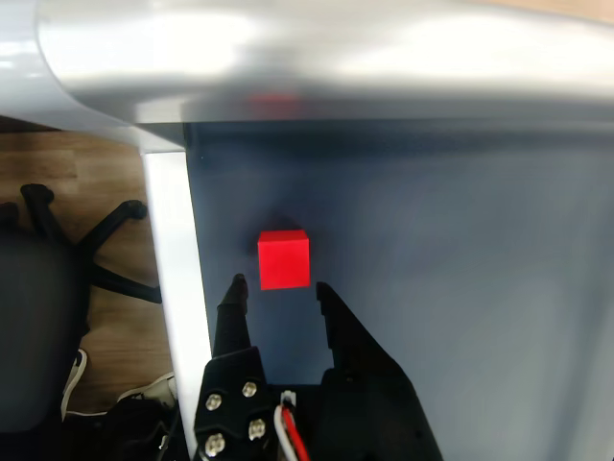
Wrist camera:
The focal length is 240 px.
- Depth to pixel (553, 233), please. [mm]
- The depth is 195 mm.
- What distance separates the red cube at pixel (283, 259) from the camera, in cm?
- Around 14.6 cm.
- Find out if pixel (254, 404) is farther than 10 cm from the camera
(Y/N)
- N
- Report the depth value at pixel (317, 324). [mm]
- It's 186 mm away.
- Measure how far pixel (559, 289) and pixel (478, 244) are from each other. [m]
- roughly 0.088 m
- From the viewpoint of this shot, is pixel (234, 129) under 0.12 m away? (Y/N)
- N
